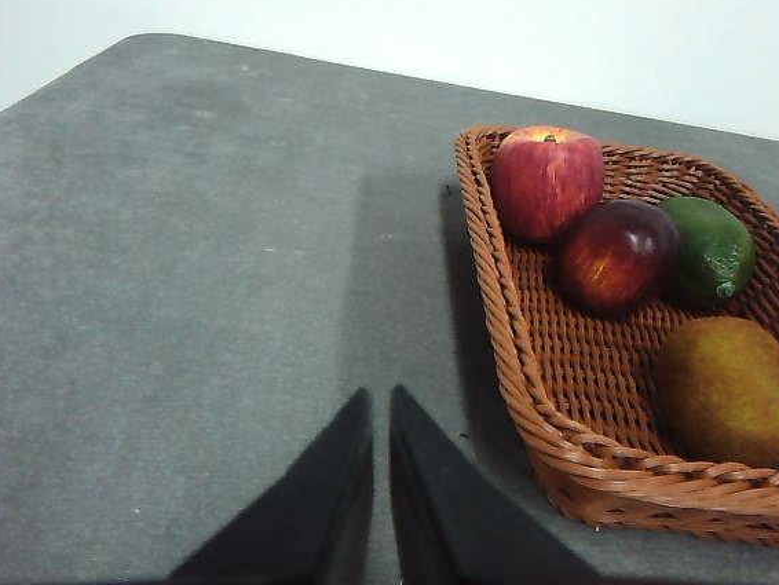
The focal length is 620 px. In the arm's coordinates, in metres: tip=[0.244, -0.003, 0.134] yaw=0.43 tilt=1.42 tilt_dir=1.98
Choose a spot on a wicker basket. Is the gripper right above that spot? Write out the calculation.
Wicker basket: pixel (525, 336)
Where the gripper would land: below the picture
Error right in the picture ≈ 0.060 m
Error up in the picture ≈ 0.098 m
Picture right, in the arm's axes = (cos(yaw), sin(yaw)) = (cos(0.43), sin(0.43)) = (0.909, 0.417)
Picture up, in the arm's axes = (-sin(yaw), cos(yaw)) = (-0.417, 0.909)
Move = error right * picture right + error up * picture up = 0.060 * (0.909, 0.417) + 0.098 * (-0.417, 0.909) = (0.014, 0.114) m
Goal = tip + move = (0.244, -0.003) + (0.014, 0.114) = (0.258, 0.111) m
Length of the move = sqrt(0.014^2 + 0.114^2) = 0.115 m
Lined up (within 0.02 m)? 0.115 >= 0.02, so no
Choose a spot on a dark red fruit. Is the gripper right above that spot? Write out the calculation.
Dark red fruit: pixel (617, 252)
Where the gripper would land: below the picture
Error right in the picture ≈ 0.128 m
Error up in the picture ≈ 0.188 m
Picture right, in the arm's axes = (cos(yaw), sin(yaw)) = (cos(0.43), sin(0.43)) = (0.909, 0.417)
Picture up, in the arm's axes = (-sin(yaw), cos(yaw)) = (-0.417, 0.909)
Move = error right * picture right + error up * picture up = 0.128 * (0.909, 0.417) + 0.188 * (-0.417, 0.909) = (0.038, 0.224) m
Goal = tip + move = (0.244, -0.003) + (0.038, 0.224) = (0.282, 0.221) m
Length of the move = sqrt(0.038^2 + 0.224^2) = 0.227 m
Lined up (within 0.02 m)? 0.227 >= 0.02, so no
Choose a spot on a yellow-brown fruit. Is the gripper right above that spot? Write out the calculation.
Yellow-brown fruit: pixel (734, 388)
Where the gripper would land: below the picture
Error right in the picture ≈ 0.146 m
Error up in the picture ≈ 0.095 m
Picture right, in the arm's axes = (cos(yaw), sin(yaw)) = (cos(0.43), sin(0.43)) = (0.909, 0.417)
Picture up, in the arm's axes = (-sin(yaw), cos(yaw)) = (-0.417, 0.909)
Move = error right * picture right + error up * picture up = 0.146 * (0.909, 0.417) + 0.095 * (-0.417, 0.909) = (0.093, 0.147) m
Goal = tip + move = (0.244, -0.003) + (0.093, 0.147) = (0.337, 0.144) m
Length of the move = sqrt(0.093^2 + 0.147^2) = 0.174 m
Lined up (within 0.02 m)? 0.174 >= 0.02, so no
